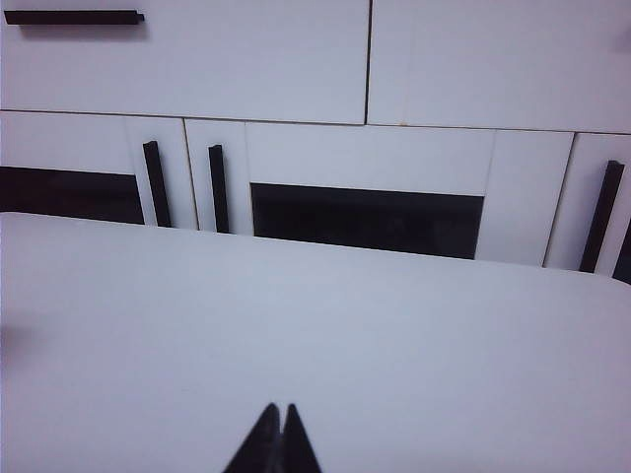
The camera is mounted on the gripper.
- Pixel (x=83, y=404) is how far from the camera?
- 26.9 centimetres
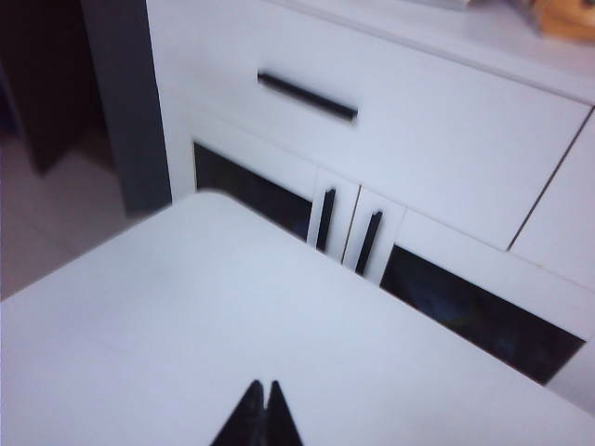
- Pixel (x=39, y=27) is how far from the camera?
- 155.1 centimetres
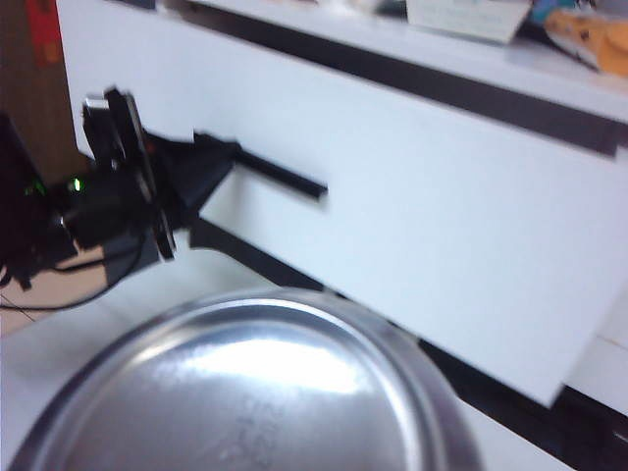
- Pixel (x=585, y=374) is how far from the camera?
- 44.9 centimetres
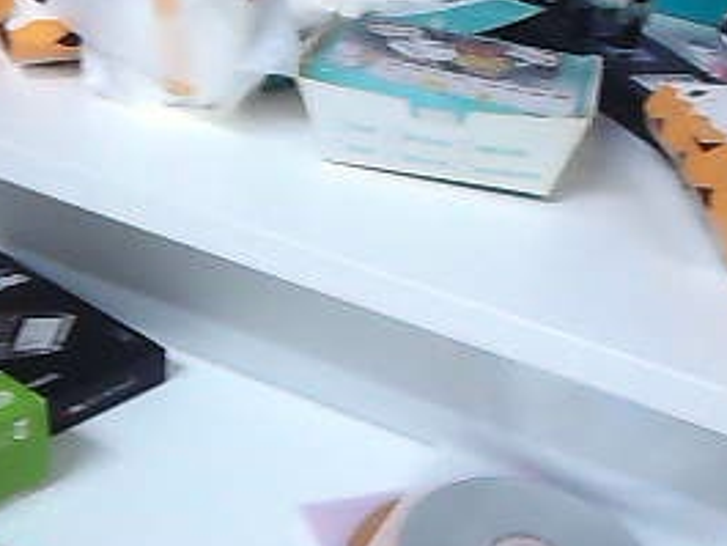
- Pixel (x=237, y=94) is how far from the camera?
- 57.9 centimetres
